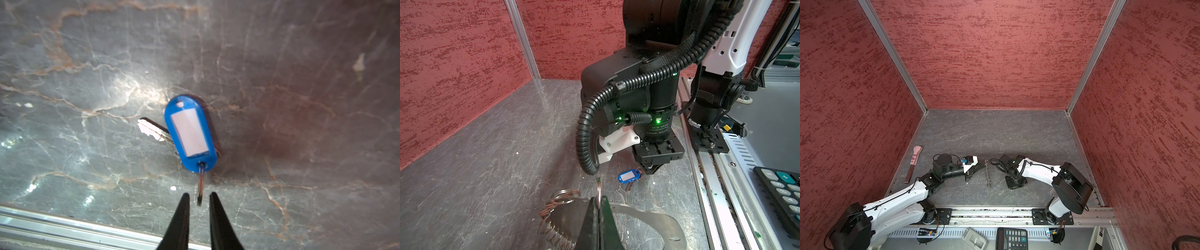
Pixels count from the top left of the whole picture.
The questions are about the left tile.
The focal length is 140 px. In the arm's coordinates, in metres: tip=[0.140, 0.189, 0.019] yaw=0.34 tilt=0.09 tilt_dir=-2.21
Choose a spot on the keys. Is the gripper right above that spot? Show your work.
Keys: pixel (190, 131)
Where the gripper would land: (199, 195)
Offset right in the picture ≈ -0.005 m
Offset up in the picture ≈ 0.048 m
Picture right, in the arm's axes = (cos(yaw), sin(yaw)) = (cos(0.34), sin(0.34)) = (0.943, 0.333)
Picture up, in the arm's axes = (-sin(yaw), cos(yaw)) = (-0.333, 0.943)
Move = offset right × picture right + offset up × picture up = -0.005 × (0.943, 0.333) + 0.048 × (-0.333, 0.943) = (-0.021, 0.044) m
Goal = tip + move = (0.140, 0.189) + (-0.021, 0.044) = (0.119, 0.233) m
Distance to move = √((-0.021)² + 0.044²) = 0.049 m
Lined up (within 0.02 m)? 0.049 ≥ 0.02, so no
